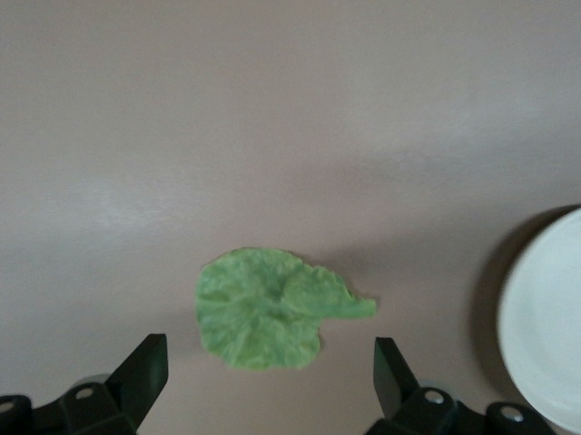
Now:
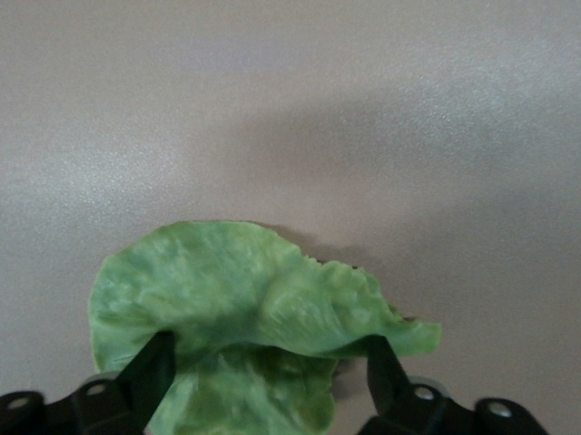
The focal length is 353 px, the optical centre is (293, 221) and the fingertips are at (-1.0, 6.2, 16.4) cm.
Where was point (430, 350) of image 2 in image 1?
[368, 315]
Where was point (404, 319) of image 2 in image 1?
[356, 297]
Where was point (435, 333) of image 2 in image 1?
[372, 306]
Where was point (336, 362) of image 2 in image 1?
[320, 319]
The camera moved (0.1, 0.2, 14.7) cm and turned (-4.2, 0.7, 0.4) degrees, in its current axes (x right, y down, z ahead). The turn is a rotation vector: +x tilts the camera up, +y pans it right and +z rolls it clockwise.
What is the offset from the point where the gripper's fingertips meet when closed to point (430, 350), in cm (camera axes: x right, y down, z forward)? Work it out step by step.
In image 1: (368, 315)
Lens distortion: small
Without the rotation = (368, 315) rotated by (4.2, -0.7, -0.4) degrees = (363, 287)
Disparity in x = 363 − 430 = -67 px
Pixels from centre = 363 − 293 = 70 px
Depth = (focal length × move right − pixels from centre × move ahead) ÷ disparity = (353 × 0.1 − 70 × 14.7) ÷ (-67) = (35.3 − 1029) ÷ (-67) = -993.7 ÷ (-67) = 14.8 cm
Right of the camera = (x − centre x) × depth ÷ focal length = (430 − 293) × 14.8 ÷ 353 = 5.7 cm
Down from the camera = (y − centre y) × depth ÷ focal length = (350 − 221) × 14.8 ÷ 353 = 5.4 cm
Offset = (right, down, depth) − fingertips = (5.7, 5.4, 14.8) − (-1.0, 6.2, 16.4) = (6.7, -0.8, -1.6) cm
If I closed now, would that point be between the fingertips? no
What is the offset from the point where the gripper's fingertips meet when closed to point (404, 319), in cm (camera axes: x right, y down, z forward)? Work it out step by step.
In image 1: (356, 297)
Lens distortion: small
Without the rotation = (356, 297) rotated by (4.2, -0.7, -0.4) degrees = (351, 270)
Disparity in x = 351 − 404 = -53 px
Pixels from centre = 351 − 293 = 58 px
Depth = (focal length × move right − pixels from centre × move ahead) ÷ disparity = (353 × 0.1 − 58 × 14.7) ÷ (-53) = (35.3 − 852.6) ÷ (-53) = -817.3 ÷ (-53) = 15.4 cm
Right of the camera = (x − centre x) × depth ÷ focal length = (404 − 293) × 15.4 ÷ 353 = 4.8 cm
Down from the camera = (y − centre y) × depth ÷ focal length = (319 − 221) × 15.4 ÷ 353 = 4.3 cm
Offset = (right, down, depth) − fingertips = (4.8, 4.3, 15.4) − (-1.0, 6.2, 16.4) = (5.8, -1.9, -1.0) cm
If I closed now, would that point be between the fingertips? no
